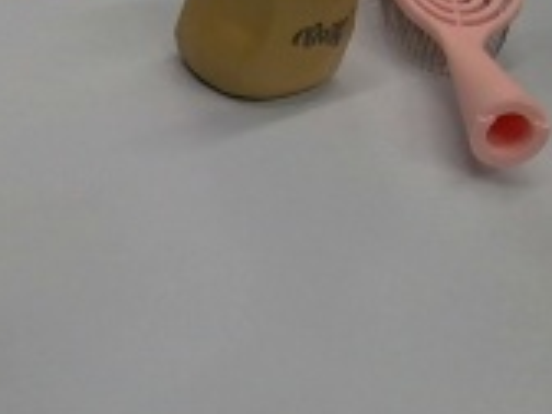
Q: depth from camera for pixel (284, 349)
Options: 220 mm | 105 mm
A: 220 mm
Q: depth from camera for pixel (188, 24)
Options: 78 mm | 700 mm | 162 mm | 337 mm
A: 337 mm
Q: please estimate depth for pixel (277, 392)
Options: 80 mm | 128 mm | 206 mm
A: 206 mm
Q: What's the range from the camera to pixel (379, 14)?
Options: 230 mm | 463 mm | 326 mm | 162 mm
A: 463 mm
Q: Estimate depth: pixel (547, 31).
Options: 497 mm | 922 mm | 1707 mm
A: 497 mm
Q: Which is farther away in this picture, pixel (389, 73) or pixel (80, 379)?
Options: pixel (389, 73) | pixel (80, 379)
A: pixel (389, 73)
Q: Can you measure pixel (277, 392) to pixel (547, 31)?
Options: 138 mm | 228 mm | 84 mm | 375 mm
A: 375 mm
